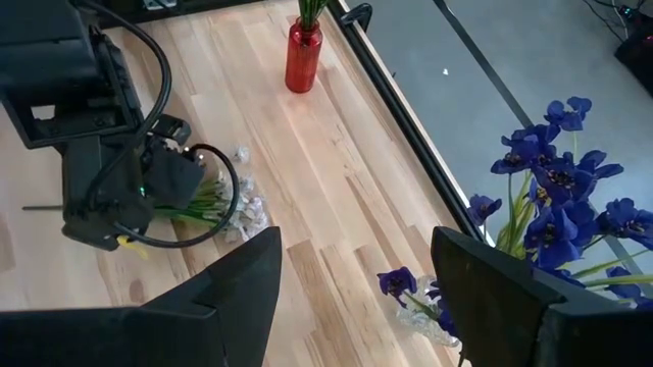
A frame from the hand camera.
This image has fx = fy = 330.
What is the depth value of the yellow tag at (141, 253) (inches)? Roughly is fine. It's about 17 inches away.
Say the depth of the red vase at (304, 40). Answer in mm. About 490 millimeters.
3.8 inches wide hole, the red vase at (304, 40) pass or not Yes
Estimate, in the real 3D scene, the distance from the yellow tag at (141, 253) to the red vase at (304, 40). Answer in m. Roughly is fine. roughly 0.38 meters
